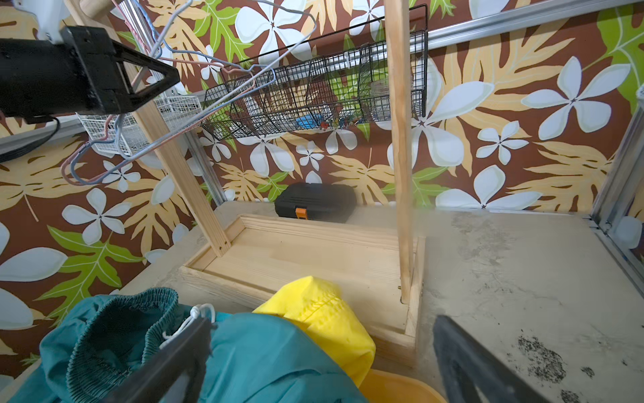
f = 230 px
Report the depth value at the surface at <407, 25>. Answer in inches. 8.6 in.
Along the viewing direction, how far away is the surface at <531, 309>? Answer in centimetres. 37.0 cm.
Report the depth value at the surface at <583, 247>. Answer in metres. 0.442 m.
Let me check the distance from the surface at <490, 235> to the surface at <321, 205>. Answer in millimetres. 410 mm.
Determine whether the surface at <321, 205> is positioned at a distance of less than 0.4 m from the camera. No.
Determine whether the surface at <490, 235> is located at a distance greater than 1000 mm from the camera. No.
